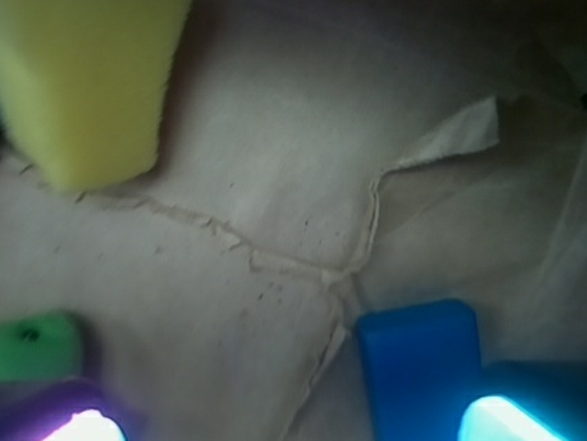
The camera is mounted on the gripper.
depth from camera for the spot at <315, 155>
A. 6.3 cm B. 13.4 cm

B

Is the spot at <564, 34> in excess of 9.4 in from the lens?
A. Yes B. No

B

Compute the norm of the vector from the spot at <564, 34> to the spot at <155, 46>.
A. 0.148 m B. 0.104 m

B

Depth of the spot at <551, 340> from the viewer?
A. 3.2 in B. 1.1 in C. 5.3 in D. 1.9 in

C

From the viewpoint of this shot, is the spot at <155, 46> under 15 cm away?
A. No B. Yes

B

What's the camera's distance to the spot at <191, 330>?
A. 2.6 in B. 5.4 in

B

